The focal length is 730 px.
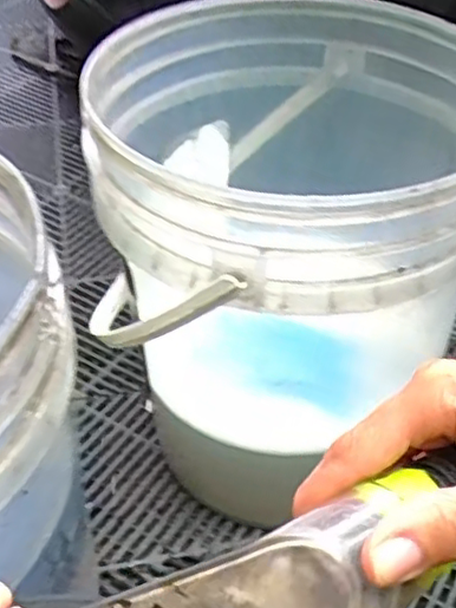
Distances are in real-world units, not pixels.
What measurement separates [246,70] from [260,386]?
272 millimetres

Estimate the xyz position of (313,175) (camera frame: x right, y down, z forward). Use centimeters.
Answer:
(8.4, -12.6, 71.2)

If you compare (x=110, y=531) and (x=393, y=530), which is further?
(x=110, y=531)

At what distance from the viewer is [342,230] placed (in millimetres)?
411

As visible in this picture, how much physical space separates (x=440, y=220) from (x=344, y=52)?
261mm

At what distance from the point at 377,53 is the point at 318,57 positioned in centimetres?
5.1

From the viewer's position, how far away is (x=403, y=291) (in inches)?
17.56

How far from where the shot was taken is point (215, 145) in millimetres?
673

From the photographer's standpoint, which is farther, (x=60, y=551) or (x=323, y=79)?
(x=323, y=79)

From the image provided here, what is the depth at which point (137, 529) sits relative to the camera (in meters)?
0.672

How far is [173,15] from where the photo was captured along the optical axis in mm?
554

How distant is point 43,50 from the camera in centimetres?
139.1

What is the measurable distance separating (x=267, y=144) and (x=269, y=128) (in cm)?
1.8

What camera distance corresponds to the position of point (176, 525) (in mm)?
675

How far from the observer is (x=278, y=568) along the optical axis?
23.5 centimetres

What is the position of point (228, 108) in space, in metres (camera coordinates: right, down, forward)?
(0.001, -0.176, 0.662)

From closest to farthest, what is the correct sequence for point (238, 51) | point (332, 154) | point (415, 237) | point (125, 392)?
point (415, 237)
point (238, 51)
point (332, 154)
point (125, 392)

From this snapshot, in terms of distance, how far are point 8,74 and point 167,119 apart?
81.3 cm

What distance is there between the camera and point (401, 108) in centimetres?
64.2

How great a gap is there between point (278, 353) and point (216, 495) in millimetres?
152

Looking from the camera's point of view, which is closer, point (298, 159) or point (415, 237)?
point (415, 237)

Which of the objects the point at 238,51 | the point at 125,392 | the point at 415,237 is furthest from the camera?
the point at 125,392

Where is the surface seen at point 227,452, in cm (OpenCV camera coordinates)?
(0.0, 12.1, 58.6)
